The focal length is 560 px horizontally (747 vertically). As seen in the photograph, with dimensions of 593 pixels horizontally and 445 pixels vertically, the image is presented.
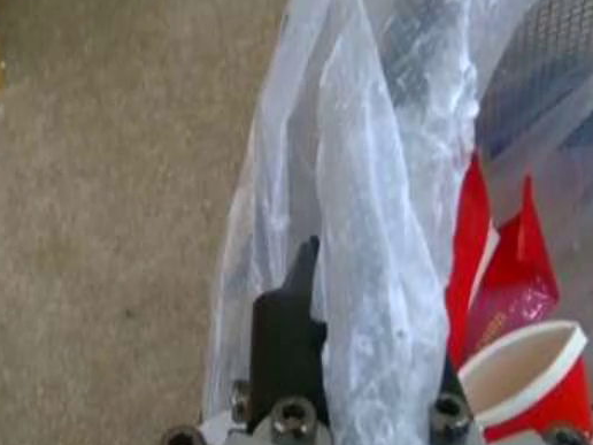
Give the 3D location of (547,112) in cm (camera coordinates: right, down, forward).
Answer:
(9.2, -3.0, 20.8)

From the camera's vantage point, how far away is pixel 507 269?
0.739ft

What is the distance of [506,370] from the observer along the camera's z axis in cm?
20.8

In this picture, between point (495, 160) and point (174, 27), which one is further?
point (174, 27)

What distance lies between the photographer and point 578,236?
230 millimetres

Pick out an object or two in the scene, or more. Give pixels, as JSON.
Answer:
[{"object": "crinkly plastic liner", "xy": [372, 214]}]

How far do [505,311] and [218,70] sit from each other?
1.313 feet

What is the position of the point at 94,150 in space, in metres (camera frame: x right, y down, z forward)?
(-0.182, -0.049, 0.501)

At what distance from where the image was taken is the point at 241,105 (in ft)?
1.804

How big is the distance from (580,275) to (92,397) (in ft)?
1.110

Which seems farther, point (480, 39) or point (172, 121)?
point (172, 121)

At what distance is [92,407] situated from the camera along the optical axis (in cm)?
41.0

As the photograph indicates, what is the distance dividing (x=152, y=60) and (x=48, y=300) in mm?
210

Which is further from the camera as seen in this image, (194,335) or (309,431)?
(194,335)

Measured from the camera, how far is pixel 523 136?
216 millimetres

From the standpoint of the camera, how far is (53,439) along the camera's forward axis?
0.396m

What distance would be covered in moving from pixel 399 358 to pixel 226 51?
50.6cm

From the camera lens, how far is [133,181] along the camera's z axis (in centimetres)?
49.5
